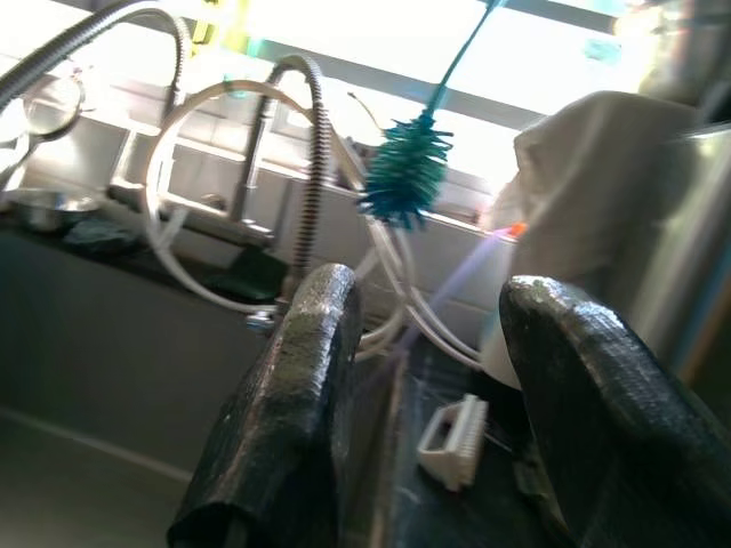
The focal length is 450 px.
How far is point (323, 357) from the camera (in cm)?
6.3
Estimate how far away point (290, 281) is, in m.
0.337
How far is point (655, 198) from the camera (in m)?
0.278
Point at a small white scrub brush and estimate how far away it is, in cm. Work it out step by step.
Position in the image: (449, 443)
Edges: (424, 433), (481, 447)
Size in pixels = sqrt((481 - 424)^2 + (447 - 433)^2) = 59 px
Actual size: about 3.8 cm
Depth = focal length * actual size / size in pixels = 450 * 3.8 / 59 = 29.0 cm
